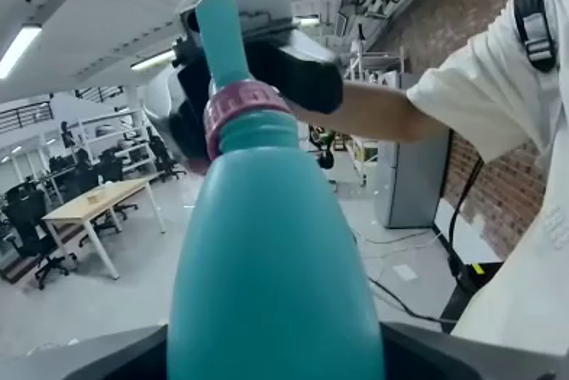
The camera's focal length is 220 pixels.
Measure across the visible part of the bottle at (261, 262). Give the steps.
Real size ≈ 6.5 cm
Endpoints: (178, 262), (361, 262)
Size in the image = 361 - 178 = 183 px
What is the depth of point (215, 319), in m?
0.062
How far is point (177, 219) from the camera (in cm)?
311.1
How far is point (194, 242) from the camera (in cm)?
7.3
